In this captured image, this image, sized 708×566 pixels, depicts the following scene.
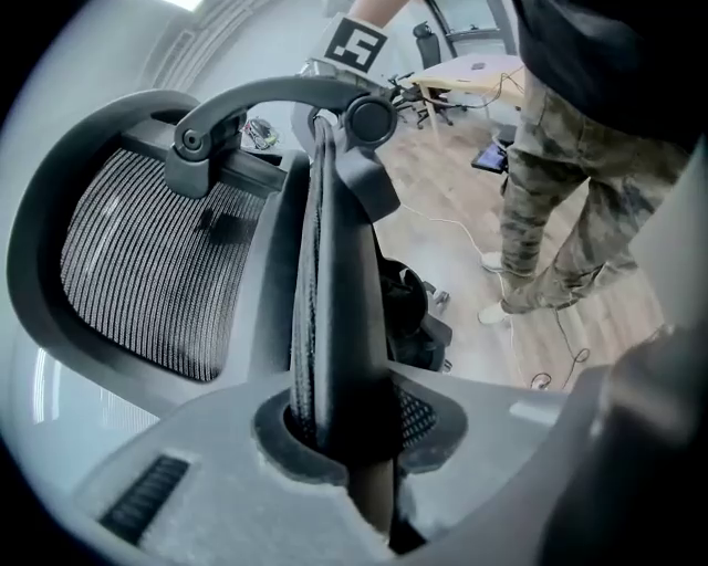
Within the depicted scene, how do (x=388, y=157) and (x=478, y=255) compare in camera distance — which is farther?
(x=388, y=157)

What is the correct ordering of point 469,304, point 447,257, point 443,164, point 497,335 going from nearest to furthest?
point 497,335, point 469,304, point 447,257, point 443,164

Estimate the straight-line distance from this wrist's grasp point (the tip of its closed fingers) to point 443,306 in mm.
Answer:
955

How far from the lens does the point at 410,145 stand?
5.015 feet

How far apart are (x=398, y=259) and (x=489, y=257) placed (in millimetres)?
594

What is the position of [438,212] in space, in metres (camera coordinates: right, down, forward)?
(0.616, -0.502, 1.108)

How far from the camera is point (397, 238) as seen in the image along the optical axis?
1.244 m

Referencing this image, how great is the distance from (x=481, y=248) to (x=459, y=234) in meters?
0.170

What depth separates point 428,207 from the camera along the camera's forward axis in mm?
1169

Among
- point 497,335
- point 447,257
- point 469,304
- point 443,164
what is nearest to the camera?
point 497,335

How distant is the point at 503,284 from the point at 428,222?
2.145ft

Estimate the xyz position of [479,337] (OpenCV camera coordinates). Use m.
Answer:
(0.663, 0.304, 0.746)

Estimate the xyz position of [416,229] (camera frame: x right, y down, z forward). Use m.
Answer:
(0.457, -0.383, 1.173)

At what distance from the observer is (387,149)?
1.734 meters

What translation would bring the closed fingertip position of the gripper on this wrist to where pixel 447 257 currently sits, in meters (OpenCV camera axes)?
(0.582, -0.205, 0.873)

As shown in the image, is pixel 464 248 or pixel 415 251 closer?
pixel 464 248

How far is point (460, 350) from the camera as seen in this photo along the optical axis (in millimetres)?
778

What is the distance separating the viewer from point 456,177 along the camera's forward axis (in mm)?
1101

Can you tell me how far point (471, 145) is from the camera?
1088 mm

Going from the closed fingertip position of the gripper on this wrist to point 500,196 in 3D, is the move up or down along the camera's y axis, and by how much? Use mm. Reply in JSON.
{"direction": "up", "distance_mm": 640}

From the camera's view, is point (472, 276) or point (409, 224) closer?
point (472, 276)

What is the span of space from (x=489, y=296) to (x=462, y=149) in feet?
4.444

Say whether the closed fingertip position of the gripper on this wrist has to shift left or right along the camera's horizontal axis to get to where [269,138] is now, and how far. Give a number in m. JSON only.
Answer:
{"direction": "left", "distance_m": 0.987}

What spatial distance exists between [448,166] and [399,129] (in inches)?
48.63

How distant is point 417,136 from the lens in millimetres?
1522

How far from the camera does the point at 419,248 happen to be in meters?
1.114

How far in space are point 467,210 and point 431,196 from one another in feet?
1.048
